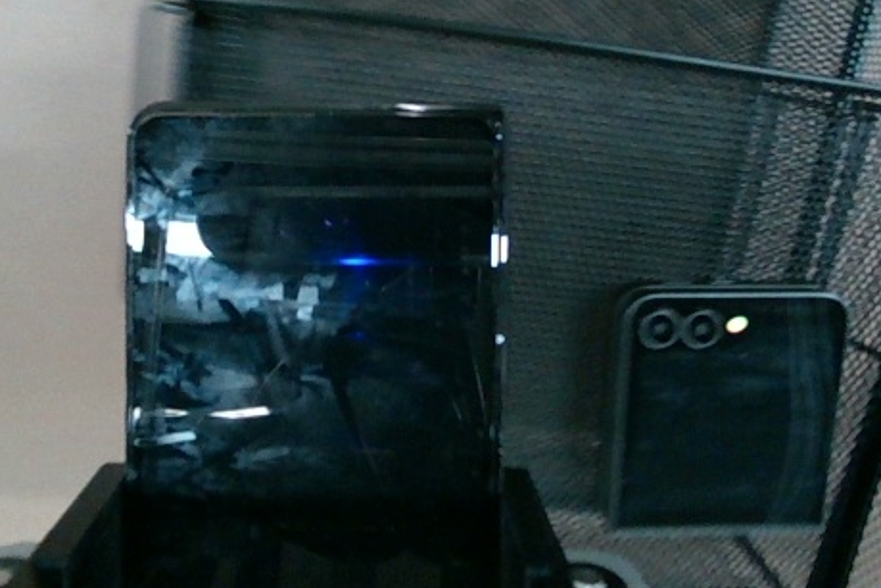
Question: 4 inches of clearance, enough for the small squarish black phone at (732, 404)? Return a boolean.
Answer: true

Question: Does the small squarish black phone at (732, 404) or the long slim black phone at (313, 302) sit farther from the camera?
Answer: the small squarish black phone

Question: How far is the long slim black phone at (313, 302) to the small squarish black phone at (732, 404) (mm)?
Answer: about 158 millimetres

